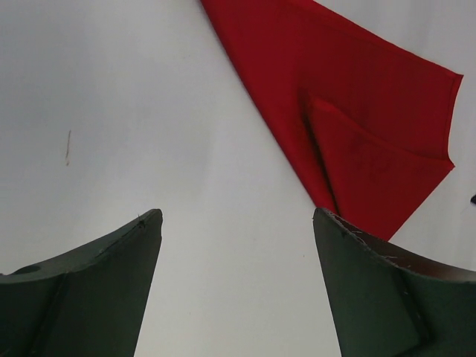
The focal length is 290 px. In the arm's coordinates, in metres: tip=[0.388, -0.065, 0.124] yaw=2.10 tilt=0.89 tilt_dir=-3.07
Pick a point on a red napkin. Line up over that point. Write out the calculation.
Red napkin: pixel (355, 109)
Going straight down, the gripper lands at: (172, 188)
Gap right in the image ~ 0.219 m
Gap up in the image ~ 0.080 m
Image right, in the arm's axes = (cos(yaw), sin(yaw)) = (cos(2.10), sin(2.10)) = (-0.505, 0.863)
Image up, in the arm's axes = (-sin(yaw), cos(yaw)) = (-0.863, -0.505)
Move = gap right * image right + gap up * image up = 0.219 * (-0.505, 0.863) + 0.080 * (-0.863, -0.505) = (-0.180, 0.149) m
Goal = tip + move = (0.388, -0.065) + (-0.180, 0.149) = (0.208, 0.084) m
Distance to move = sqrt((-0.180)**2 + 0.149**2) = 0.234 m
Lined up before the move (within 0.02 m)? 0.234 >= 0.02, so no
